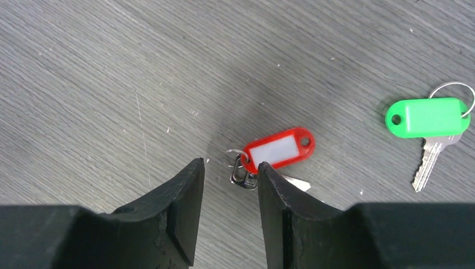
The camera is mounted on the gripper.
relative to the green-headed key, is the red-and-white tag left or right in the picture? left
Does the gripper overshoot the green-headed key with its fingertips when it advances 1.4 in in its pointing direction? yes
